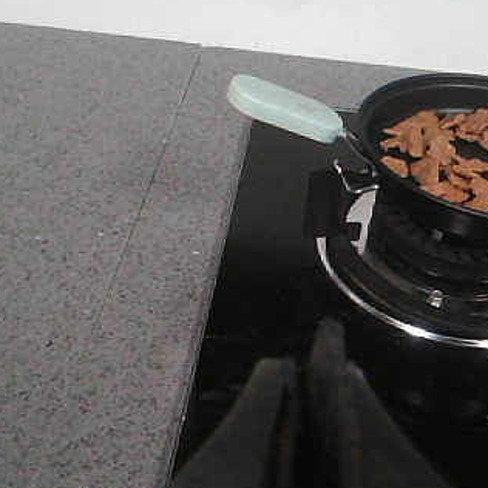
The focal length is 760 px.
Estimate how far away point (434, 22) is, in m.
0.681
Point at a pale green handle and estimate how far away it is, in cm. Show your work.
Pixel: (260, 99)
Opposite edges: (229, 87), (343, 132)
Apparent span = √((343 − 229)² + (132 − 87)²) = 123 px
Physical span ≈ 6.5 cm
Distance = focal length × physical span / apparent span = 760 × 6.5 / 123 = 40.2 cm
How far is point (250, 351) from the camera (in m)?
0.411
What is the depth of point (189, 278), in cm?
45.7
